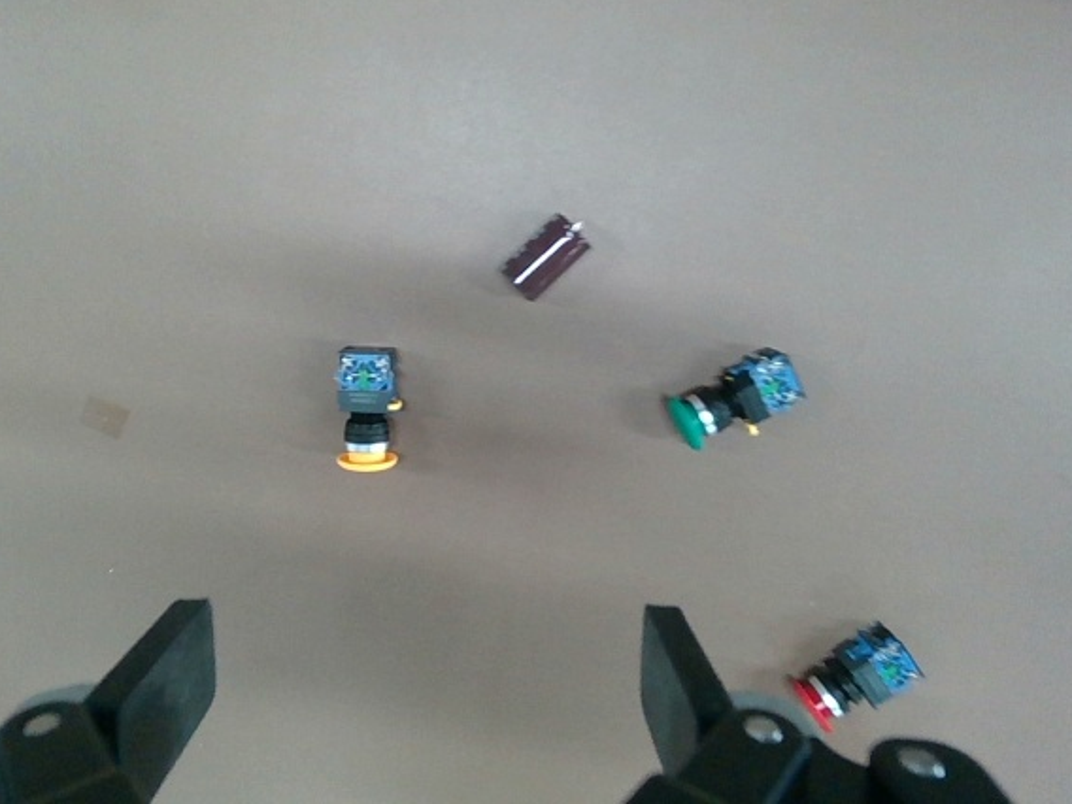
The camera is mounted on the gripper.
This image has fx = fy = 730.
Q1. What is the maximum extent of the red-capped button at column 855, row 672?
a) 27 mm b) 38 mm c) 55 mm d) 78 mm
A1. d

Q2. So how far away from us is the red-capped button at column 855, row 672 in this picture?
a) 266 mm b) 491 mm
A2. b

